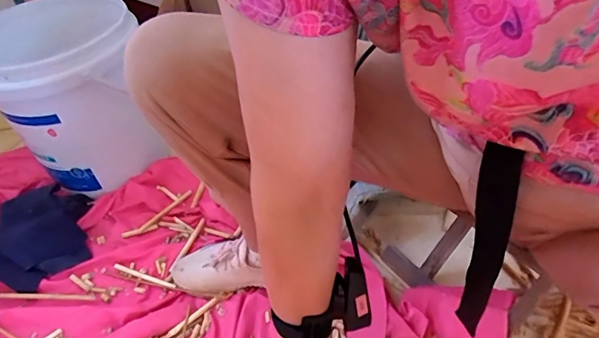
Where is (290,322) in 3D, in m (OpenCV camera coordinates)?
(-0.008, 0.142, 0.403)

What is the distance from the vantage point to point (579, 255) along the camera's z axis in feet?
1.211

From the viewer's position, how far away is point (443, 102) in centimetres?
26.4

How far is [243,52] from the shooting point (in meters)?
0.258

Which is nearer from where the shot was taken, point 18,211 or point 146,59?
point 146,59

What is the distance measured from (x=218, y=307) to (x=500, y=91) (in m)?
0.577

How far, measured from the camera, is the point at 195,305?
2.237ft

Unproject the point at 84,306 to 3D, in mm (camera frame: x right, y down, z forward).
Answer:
(-346, 221, 696)

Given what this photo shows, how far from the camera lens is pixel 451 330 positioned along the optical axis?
60.4 cm

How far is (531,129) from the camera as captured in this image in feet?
0.861

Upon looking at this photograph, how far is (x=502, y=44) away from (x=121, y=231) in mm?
772

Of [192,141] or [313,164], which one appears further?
[192,141]

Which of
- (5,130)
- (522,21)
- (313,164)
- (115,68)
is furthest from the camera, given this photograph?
(5,130)

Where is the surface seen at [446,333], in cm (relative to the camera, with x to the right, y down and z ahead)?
(20.4, 22.7, 60.3)

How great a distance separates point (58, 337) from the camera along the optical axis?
0.671 meters

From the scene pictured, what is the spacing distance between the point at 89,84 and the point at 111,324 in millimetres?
379

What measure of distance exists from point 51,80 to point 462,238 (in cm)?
67.4

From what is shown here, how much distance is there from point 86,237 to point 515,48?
30.82 inches

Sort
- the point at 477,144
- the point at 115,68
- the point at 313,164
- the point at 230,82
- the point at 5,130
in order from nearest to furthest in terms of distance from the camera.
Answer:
the point at 313,164, the point at 477,144, the point at 230,82, the point at 115,68, the point at 5,130

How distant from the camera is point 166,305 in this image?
687mm

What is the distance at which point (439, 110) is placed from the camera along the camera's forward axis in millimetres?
274

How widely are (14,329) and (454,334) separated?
2.200 feet

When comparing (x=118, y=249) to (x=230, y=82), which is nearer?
(x=230, y=82)
